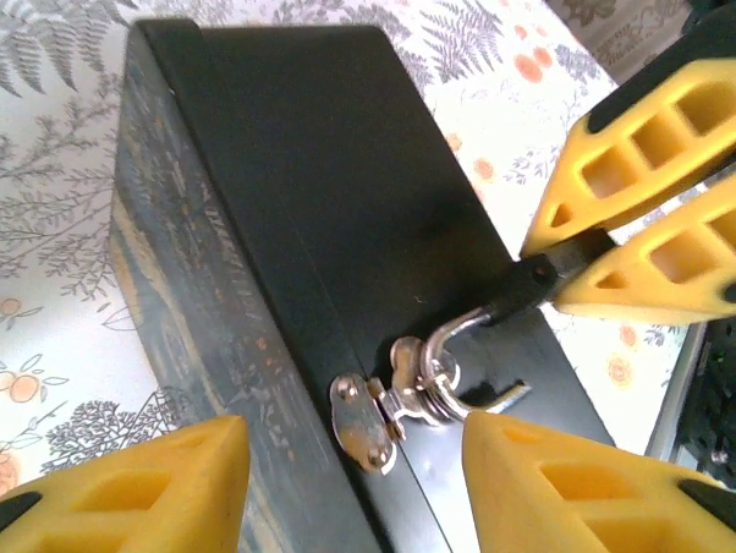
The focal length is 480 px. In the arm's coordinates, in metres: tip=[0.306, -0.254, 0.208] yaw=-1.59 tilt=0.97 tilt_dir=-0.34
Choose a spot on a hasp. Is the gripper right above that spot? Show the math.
Hasp: at (363, 421)
Where the gripper would land: (329, 441)
Gap right in the picture: about 0.007 m
Gap up in the picture: about 0.004 m
Picture right, in the arm's axes = (cos(yaw), sin(yaw)) = (cos(-1.59), sin(-1.59)) = (-0.019, -1.000)
Picture up, in the arm's axes = (-sin(yaw), cos(yaw)) = (1.000, -0.019)
Move = gap right * picture right + gap up * picture up = 0.007 * (-0.019, -1.000) + 0.004 * (1.000, -0.019) = (0.004, -0.007) m
Target = tip + move = (0.306, -0.254) + (0.004, -0.007) = (0.310, -0.261) m
Distance to move = sqrt(0.004^2 + (-0.007)^2) = 0.008 m
Lined up (within 0.02 m)? 0.008 < 0.02, so yes
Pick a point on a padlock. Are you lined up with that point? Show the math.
Padlock: at (528, 286)
Where the gripper would land: (329, 441)
Gap right in the picture: about 0.045 m
Gap up in the picture: about 0.036 m
Picture right, in the arm's axes = (cos(yaw), sin(yaw)) = (cos(-1.59), sin(-1.59)) = (-0.019, -1.000)
Picture up, in the arm's axes = (-sin(yaw), cos(yaw)) = (1.000, -0.019)
Move = gap right * picture right + gap up * picture up = 0.045 * (-0.019, -1.000) + 0.036 * (1.000, -0.019) = (0.035, -0.046) m
Target = tip + move = (0.306, -0.254) + (0.035, -0.046) = (0.341, -0.300) m
Distance to move = sqrt(0.035^2 + (-0.046)^2) = 0.058 m
Lined up (within 0.02 m)? 0.058 >= 0.02, so no
